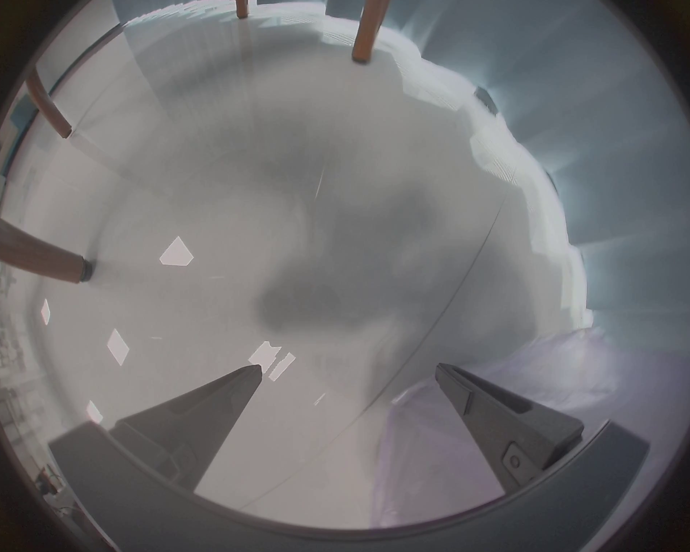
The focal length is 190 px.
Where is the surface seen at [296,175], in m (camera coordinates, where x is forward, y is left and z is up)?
(0.157, 0.044, 0.093)

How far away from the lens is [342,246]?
16.2cm

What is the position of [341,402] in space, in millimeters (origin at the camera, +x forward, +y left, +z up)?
(156, 3, -119)

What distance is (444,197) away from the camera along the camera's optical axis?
18.9cm

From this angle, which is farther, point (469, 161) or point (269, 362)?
point (469, 161)

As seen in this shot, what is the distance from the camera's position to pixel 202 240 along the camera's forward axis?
0.140 metres

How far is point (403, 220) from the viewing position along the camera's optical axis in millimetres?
175

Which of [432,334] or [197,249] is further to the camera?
[432,334]

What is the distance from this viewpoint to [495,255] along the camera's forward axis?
0.205 m

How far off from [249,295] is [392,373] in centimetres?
15.1

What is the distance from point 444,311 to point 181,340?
262mm

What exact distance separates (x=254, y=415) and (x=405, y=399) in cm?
14.9

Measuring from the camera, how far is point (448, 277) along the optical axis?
7.21 inches

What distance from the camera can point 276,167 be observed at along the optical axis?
0.154 m

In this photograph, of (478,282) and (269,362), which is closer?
(269,362)

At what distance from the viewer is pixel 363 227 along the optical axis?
0.167 meters

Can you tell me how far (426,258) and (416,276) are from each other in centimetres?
2.1

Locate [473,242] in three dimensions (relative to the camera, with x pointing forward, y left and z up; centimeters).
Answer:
(19.5, -15.4, 4.0)

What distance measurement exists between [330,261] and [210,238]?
11.0 cm

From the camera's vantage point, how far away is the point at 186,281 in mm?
139

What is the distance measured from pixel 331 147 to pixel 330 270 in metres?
0.125
